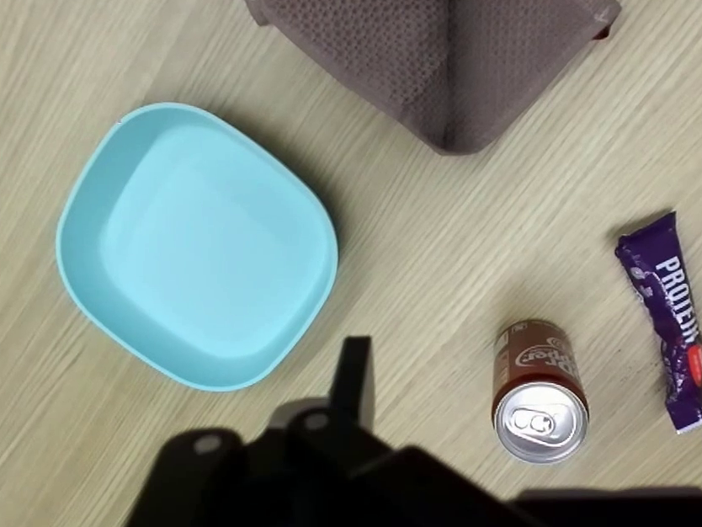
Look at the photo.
Input: Which is closest to the camera between the turquoise dish and the soda can near x=539, y=401?
Output: the soda can
Input: Need depth of the purple protein bar from the camera. Answer in cm.
Output: approx. 40.2 centimetres
Input: How wide is the soda can near x=539, y=401 where the fingers would close on it? Answer in cm.
Output: approx. 5.1 centimetres
